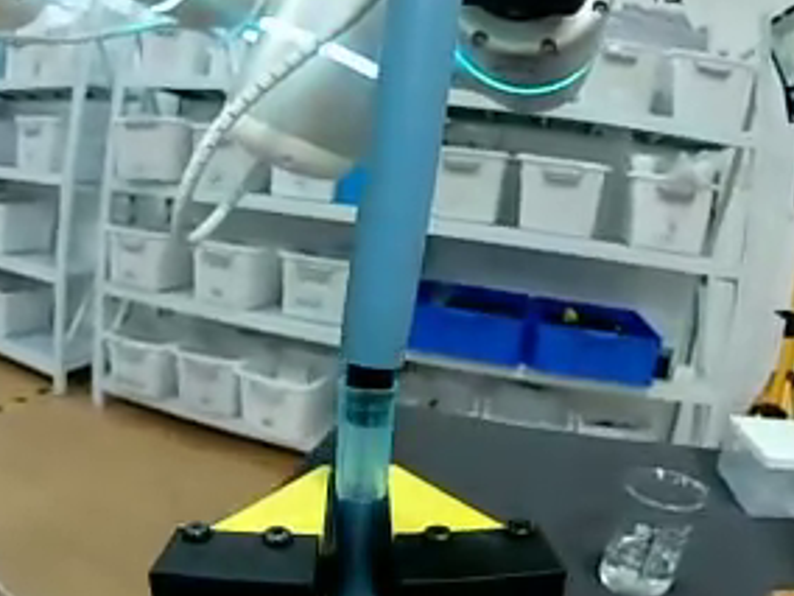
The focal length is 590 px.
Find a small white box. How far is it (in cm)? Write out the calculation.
Pixel: (557, 188)
Endpoints: (554, 230), (564, 161)
Size in the image = sqrt((564 - 554)**2 + (230 - 161)**2) = 70 px
Physical size ~ 21.8 cm
Depth = focal length * physical size / size in the image = 590 * 21.8 / 70 = 183.7 cm
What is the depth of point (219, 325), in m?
2.378
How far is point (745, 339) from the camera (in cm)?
203.4
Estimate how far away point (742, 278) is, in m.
1.603
